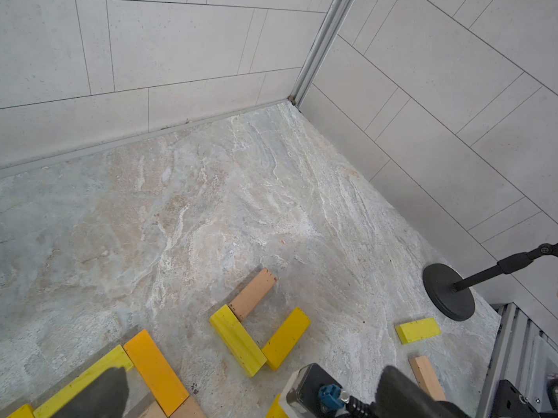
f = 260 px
the yellow bar near (164,383) horizontal side vs hand: left
approach-axis distance from the jaw tips to the yellow bar near (164,383): 12.7 cm
hand-cam up/down offset from the gripper axis to the yellow bar near (164,383): 19.3 cm down
